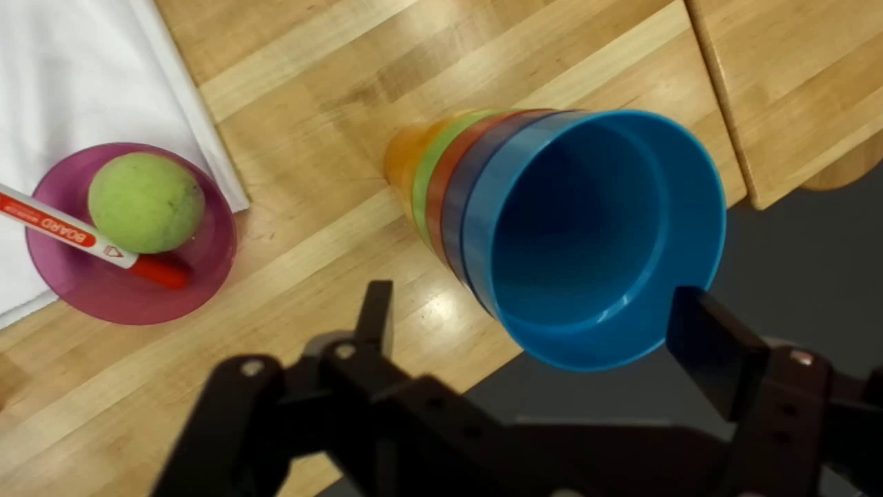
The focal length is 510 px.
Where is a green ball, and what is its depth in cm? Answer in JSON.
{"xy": [145, 192], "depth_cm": 29.8}
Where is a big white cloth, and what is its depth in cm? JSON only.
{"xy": [96, 83], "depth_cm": 33.6}
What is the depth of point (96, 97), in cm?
33.8
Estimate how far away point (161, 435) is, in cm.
40.4
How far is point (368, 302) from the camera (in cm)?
14.0
